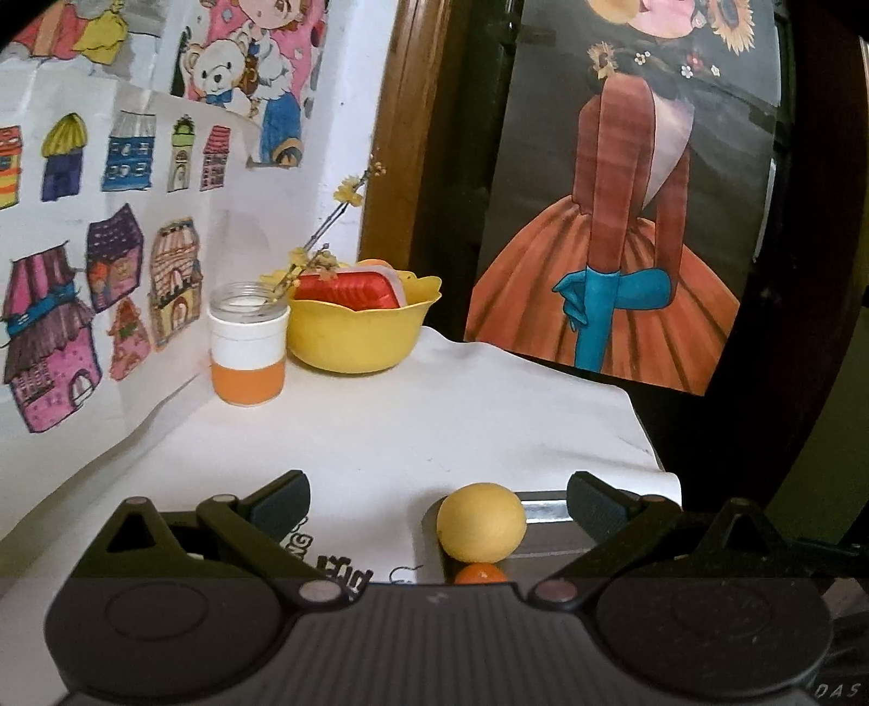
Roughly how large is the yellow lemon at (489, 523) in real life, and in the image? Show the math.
True size ≈ 5.8 cm
Edge pixels: (436, 523), (526, 523)
Size in pixels = 526 − 436 = 90 px
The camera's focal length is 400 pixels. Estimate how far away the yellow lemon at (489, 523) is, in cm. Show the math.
Depth = focal length × true size / size in pixels = 400 × 5.8 / 90 = 25.8 cm
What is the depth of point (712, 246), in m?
0.680
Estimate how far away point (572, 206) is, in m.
0.708
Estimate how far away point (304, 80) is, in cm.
38.4
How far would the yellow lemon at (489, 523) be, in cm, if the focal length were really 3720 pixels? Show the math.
Depth = focal length × true size / size in pixels = 3720 × 5.8 / 90 = 239.7 cm
